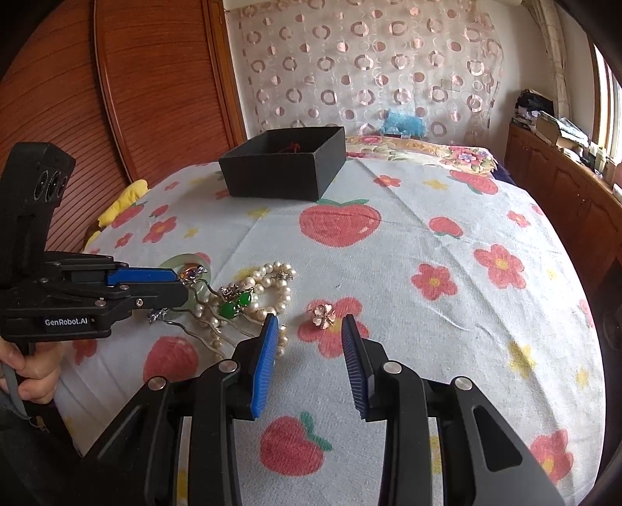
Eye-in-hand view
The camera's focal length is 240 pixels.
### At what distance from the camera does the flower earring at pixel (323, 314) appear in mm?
Approx. 143mm

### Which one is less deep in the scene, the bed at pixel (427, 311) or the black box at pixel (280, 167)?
The bed

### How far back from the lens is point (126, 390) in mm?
Approx. 116mm

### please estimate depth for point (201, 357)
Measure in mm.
Approx. 137mm

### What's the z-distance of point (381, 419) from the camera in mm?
Approx. 65mm

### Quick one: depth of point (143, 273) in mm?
Approx. 153mm

